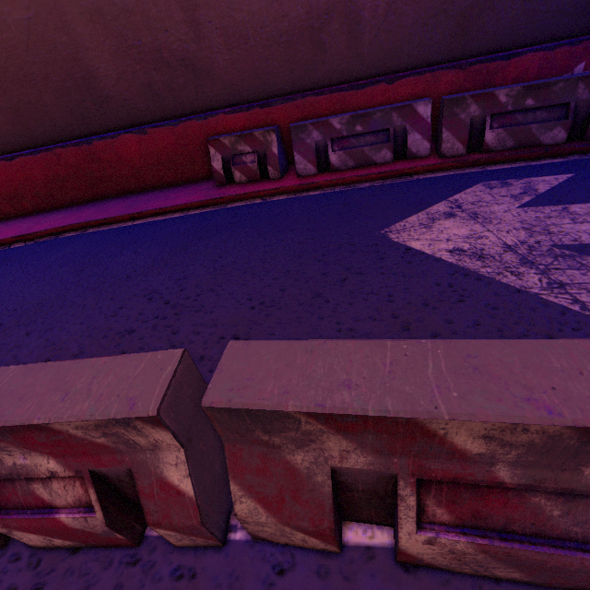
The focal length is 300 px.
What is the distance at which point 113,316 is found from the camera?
10.4ft

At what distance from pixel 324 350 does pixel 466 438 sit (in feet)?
1.66

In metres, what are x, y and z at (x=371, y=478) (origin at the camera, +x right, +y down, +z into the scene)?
(0.28, 0.67, 1.08)

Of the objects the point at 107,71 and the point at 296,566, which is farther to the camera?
the point at 107,71

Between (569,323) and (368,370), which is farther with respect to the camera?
(569,323)

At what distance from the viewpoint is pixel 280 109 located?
613 cm

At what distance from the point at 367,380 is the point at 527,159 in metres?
5.75

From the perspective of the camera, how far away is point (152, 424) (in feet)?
3.44

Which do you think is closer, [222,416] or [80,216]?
[222,416]

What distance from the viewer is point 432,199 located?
4.18 m

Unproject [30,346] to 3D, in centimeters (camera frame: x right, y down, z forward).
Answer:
(-268, 52, 299)

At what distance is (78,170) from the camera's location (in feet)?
22.3

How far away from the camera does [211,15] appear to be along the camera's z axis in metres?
5.75

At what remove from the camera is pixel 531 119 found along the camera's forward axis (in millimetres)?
4676

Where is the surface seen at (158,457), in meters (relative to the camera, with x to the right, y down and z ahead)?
(-0.54, 0.65, 1.17)

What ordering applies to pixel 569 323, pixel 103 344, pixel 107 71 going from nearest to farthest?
1. pixel 569 323
2. pixel 103 344
3. pixel 107 71

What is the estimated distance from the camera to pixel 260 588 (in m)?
1.26

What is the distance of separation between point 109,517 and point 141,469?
1.15 ft

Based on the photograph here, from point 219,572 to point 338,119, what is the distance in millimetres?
6005

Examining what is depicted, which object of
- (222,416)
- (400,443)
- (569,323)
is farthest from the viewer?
(569,323)

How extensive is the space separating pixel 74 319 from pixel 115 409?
2.85 m

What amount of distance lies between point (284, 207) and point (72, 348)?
138 inches

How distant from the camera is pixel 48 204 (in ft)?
23.4
